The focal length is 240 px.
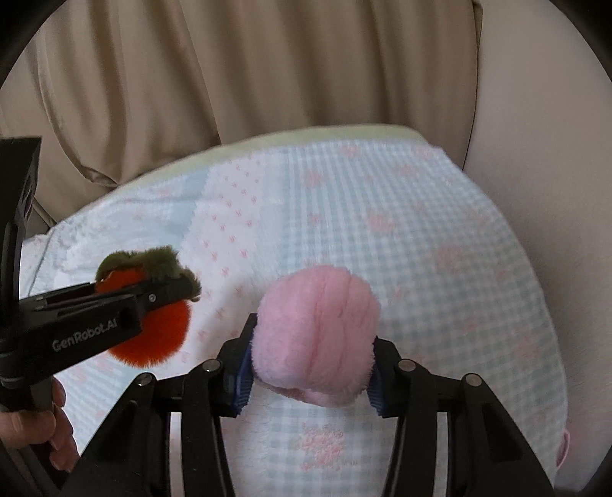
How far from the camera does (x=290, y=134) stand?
1.758 feet

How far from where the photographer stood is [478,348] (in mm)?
190

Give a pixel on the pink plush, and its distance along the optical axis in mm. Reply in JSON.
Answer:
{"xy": [318, 340], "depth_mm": 81}

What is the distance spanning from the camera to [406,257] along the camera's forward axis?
0.908ft

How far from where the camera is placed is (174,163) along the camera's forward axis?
0.582 meters

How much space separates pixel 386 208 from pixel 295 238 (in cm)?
14.3

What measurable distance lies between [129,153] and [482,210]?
3.135ft

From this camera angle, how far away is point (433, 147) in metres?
0.423

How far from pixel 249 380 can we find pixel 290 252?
23.5 cm

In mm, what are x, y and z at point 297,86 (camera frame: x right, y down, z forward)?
(-23, -463, 502)

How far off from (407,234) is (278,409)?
0.264 m

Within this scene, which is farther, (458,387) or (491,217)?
(491,217)

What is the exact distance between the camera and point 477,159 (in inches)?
20.33

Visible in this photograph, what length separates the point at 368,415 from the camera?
0.591ft

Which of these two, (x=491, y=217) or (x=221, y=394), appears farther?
(x=491, y=217)

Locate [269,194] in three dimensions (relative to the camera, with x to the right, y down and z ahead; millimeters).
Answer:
(-64, -113, 390)

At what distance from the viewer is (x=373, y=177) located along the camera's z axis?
1.240 feet

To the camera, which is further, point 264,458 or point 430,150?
point 430,150
